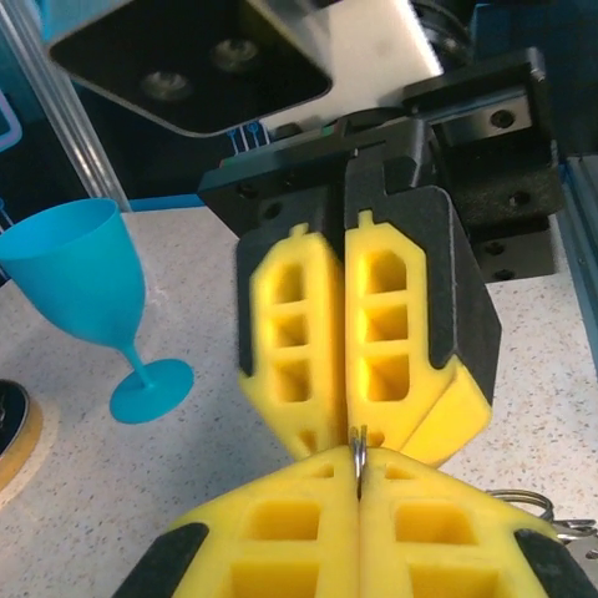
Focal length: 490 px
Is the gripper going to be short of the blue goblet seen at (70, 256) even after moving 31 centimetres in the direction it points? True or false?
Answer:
false
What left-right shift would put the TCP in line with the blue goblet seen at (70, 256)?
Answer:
183 millimetres left, roughly.
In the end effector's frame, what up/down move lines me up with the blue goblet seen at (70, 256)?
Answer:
Move the gripper 41 millimetres down.
